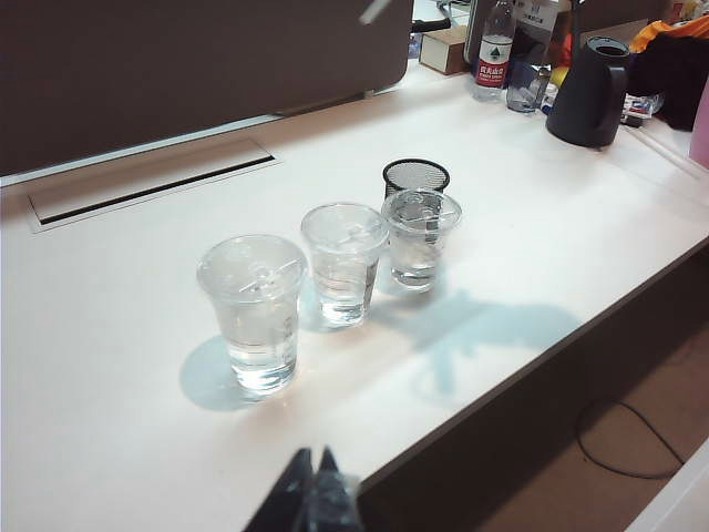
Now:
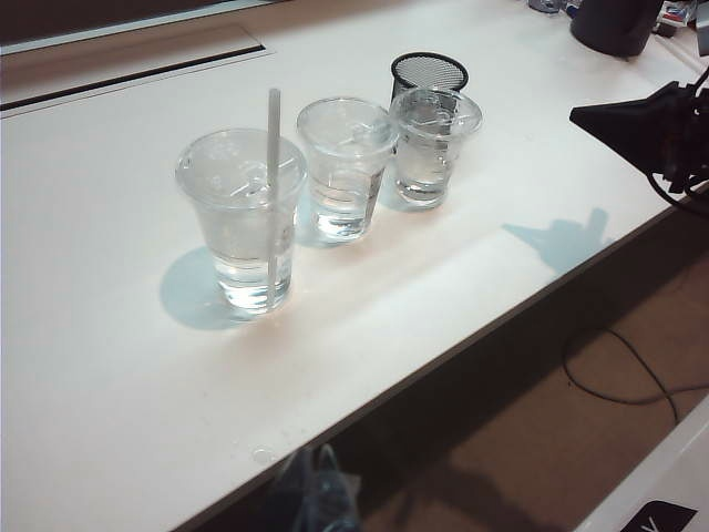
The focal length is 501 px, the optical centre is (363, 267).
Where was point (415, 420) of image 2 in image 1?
[430, 504]
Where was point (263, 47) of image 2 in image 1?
[272, 157]
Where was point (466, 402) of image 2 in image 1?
[481, 484]
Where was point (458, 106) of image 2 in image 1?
[441, 204]
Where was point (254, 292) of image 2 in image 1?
[263, 374]
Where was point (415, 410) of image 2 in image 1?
[430, 493]
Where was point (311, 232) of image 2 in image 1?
[316, 318]
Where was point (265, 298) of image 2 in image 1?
[273, 380]
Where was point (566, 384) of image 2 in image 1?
[582, 460]
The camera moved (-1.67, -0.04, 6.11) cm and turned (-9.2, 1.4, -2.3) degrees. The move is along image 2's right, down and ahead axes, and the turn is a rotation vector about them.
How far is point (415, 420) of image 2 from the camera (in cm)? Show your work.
Match in image 1: (430, 504)
Lens distortion: small
With the camera's turn undone = (430, 504) rotated by (9.2, -1.4, 2.3) degrees = (407, 413)
Shift in x = 407 - 415 = -8 px, too small to triangulate
Estimated depth ~ 119.6 cm
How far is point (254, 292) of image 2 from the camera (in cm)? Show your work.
Match in image 1: (263, 374)
Lens distortion: small
With the camera's turn undone = (263, 374) rotated by (9.2, -1.4, 2.3) degrees = (250, 288)
Shift in x = 250 - 254 = -4 px, too small to triangulate
Estimated depth ~ 44.1 cm
